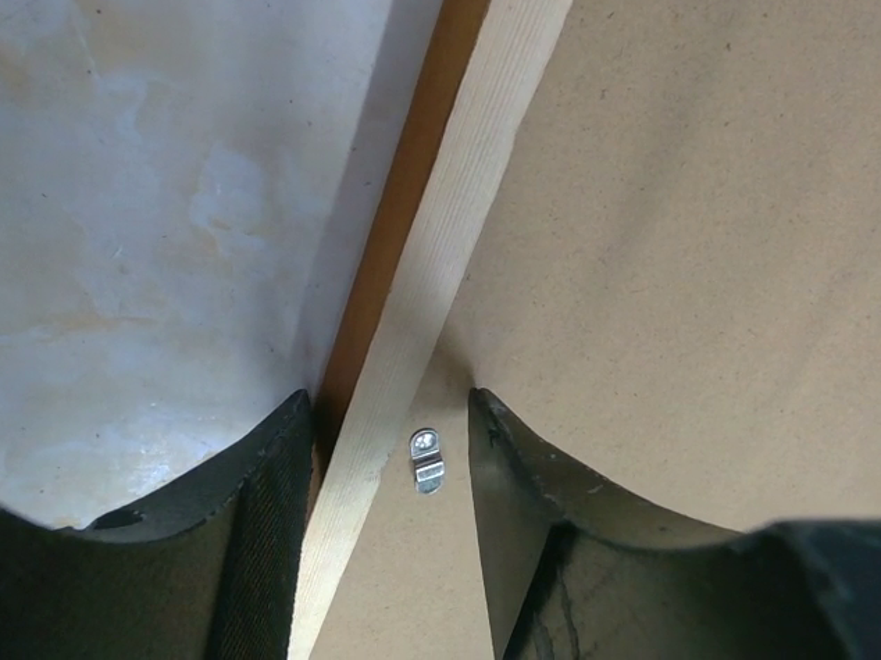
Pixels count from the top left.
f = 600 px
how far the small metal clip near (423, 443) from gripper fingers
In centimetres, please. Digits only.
2.2

